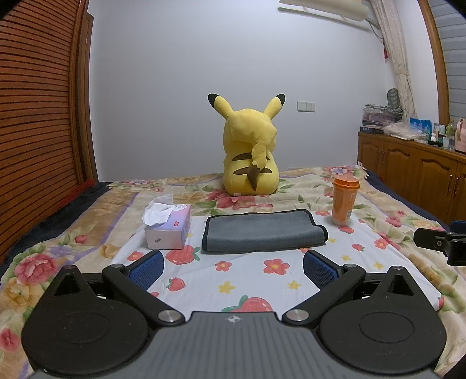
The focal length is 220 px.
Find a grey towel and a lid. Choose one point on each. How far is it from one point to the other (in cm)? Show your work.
Grey towel: pixel (264, 232), depth ≈ 53.9 cm
Lid: pixel (346, 182), depth ≈ 54.2 cm
Offset across the image ≈ 26.8 cm
Depth offset = 54.2 − 53.9 = 0.3 cm
Total distance = √(offset across the image² + depth offset²) = √(26.8² + 0.3²) = 26.8 cm
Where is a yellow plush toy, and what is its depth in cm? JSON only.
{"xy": [250, 154], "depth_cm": 85.1}
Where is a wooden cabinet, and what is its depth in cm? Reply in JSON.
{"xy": [414, 172], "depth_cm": 116.3}
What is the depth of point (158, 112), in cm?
166.4
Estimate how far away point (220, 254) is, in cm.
47.9
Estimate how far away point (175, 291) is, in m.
0.36
